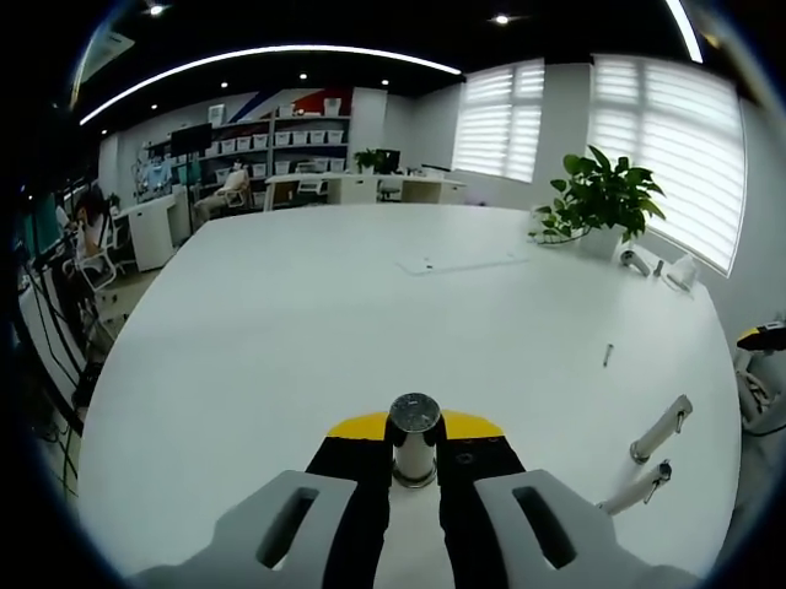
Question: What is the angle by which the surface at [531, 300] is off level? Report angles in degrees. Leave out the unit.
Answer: 0

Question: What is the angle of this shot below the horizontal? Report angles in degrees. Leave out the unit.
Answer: 29

